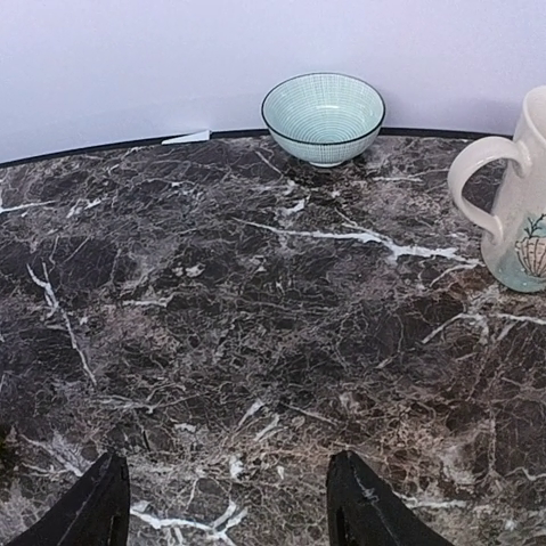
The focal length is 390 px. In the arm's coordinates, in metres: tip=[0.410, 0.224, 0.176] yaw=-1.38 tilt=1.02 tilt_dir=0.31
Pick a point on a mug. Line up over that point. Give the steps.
Mug: pixel (545, 217)
Where the gripper would land: (280, 485)
Offset right in the picture ≈ 0.186 m
Offset up in the picture ≈ 0.122 m
Picture right, in the arm's axes = (cos(yaw), sin(yaw)) = (cos(-1.38), sin(-1.38)) = (0.190, -0.982)
Picture up, in the arm's axes = (-sin(yaw), cos(yaw)) = (0.982, 0.190)
Move = offset right × picture right + offset up × picture up = 0.186 × (0.190, -0.982) + 0.122 × (0.982, 0.190) = (0.155, -0.159) m
Target = tip + move = (0.410, 0.224) + (0.155, -0.159) = (0.565, 0.065) m
Distance to move = √(0.155² + (-0.159)²) = 0.222 m
Lined up before moving (within 0.02 m)? 0.222 ≥ 0.02, so no
